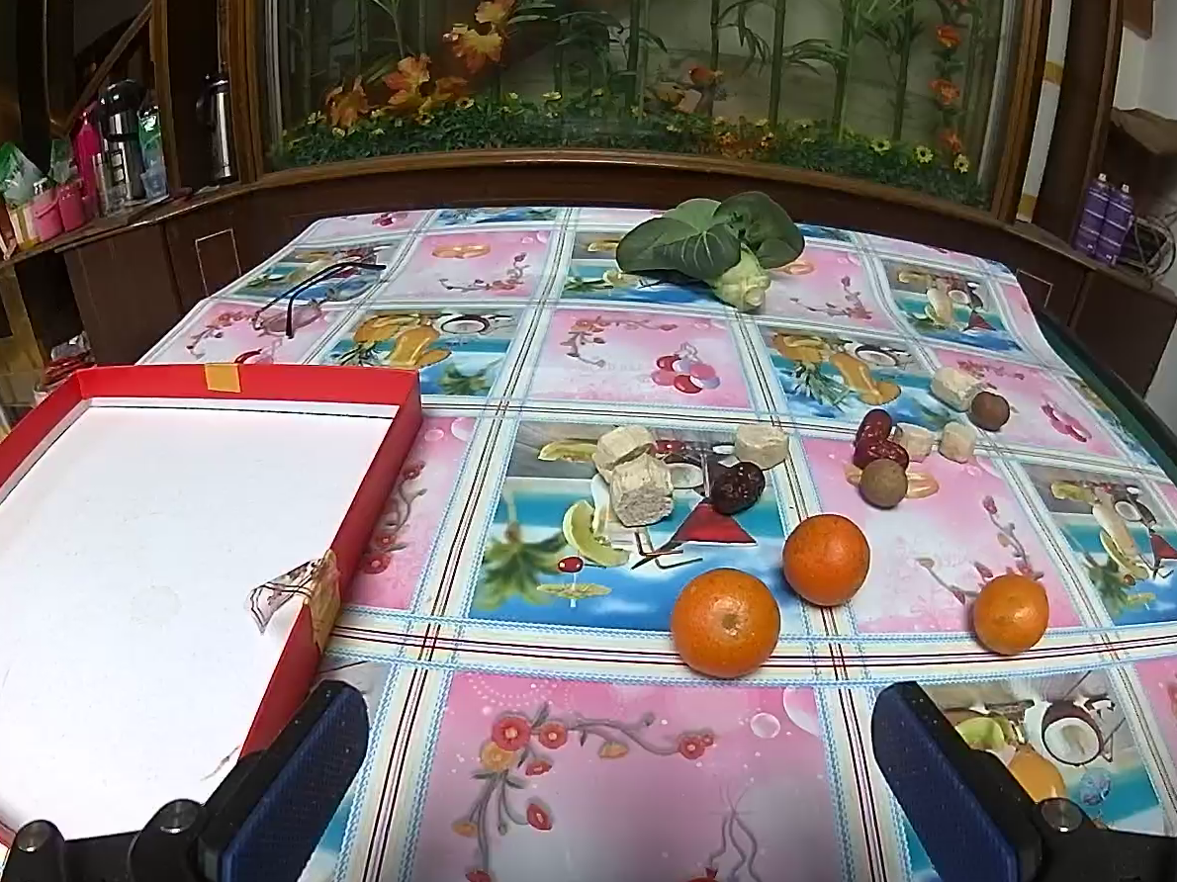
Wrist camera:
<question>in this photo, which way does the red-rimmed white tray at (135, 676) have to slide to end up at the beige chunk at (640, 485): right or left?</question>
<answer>right</answer>
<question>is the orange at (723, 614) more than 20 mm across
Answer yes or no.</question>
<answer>yes</answer>
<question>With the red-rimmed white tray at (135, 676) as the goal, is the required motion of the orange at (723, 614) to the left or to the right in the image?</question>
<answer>left</answer>
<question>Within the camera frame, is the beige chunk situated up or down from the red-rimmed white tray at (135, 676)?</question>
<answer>up</answer>
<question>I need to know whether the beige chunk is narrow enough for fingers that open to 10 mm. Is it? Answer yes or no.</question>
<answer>no</answer>
